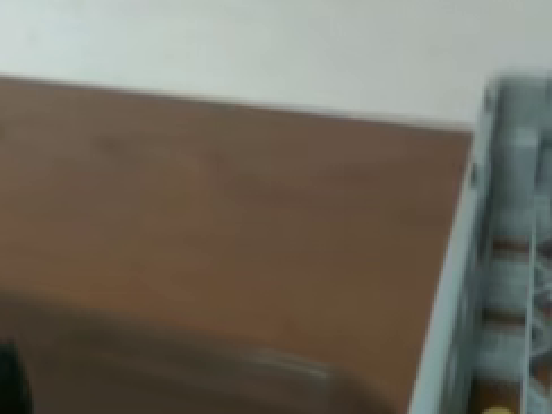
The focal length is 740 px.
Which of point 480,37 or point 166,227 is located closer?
point 166,227

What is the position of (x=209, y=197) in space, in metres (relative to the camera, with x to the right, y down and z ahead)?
(-0.046, -0.007, 0.545)

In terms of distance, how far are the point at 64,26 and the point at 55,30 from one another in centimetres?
1.2

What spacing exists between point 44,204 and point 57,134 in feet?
0.370

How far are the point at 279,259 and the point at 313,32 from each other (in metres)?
0.228

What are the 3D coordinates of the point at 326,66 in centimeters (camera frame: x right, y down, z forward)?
(4.4, -12.1, 62.6)

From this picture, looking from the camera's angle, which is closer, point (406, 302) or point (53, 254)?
point (406, 302)

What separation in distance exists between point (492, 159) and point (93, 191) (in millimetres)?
286

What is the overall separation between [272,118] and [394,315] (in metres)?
0.276

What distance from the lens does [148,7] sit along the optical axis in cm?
65.6

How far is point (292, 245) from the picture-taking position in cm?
49.2

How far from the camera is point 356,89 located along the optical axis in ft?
2.056

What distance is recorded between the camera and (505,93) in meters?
0.454

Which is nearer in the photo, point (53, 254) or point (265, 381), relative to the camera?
point (265, 381)

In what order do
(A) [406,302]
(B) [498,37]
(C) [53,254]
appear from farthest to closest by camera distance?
(B) [498,37] > (C) [53,254] > (A) [406,302]

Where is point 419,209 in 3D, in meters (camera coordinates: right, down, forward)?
(0.103, 0.002, 0.520)

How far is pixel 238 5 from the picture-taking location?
62.4 centimetres

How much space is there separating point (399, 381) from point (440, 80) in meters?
0.296

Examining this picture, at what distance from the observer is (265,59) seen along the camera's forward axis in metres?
0.642

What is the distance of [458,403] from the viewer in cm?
30.8

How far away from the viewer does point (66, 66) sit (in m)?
0.717

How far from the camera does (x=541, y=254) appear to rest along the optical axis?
45.9 cm

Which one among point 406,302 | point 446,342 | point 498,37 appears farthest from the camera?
point 498,37
